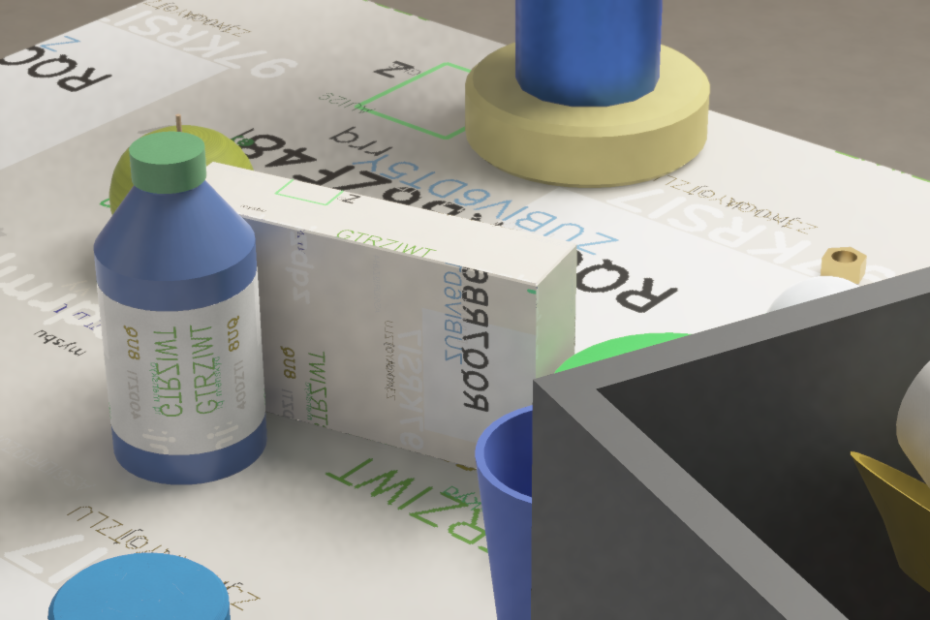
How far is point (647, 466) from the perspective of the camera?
0.652 metres

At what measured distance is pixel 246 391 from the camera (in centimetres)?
94.7

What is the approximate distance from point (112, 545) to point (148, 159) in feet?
0.508

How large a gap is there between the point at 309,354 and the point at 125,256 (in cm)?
10.2

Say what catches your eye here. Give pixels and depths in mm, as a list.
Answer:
- nut (844, 263): 1093 mm

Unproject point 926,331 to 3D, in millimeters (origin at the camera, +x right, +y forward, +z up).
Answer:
(150, 746, -7)

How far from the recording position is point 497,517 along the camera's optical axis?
30.87 inches

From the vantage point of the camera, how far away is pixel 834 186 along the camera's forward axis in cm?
118.7

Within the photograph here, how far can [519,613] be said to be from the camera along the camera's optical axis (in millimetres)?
802

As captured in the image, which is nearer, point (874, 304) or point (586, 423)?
point (586, 423)

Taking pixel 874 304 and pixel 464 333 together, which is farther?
pixel 464 333

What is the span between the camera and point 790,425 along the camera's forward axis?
73.6 centimetres

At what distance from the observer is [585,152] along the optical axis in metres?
1.173

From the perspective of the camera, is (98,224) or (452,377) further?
(98,224)

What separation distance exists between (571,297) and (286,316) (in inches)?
4.84

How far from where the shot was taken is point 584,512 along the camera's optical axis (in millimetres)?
684

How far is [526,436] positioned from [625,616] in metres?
0.154

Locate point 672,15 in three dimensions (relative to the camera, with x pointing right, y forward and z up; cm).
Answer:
(29.2, 322.7, 41.5)
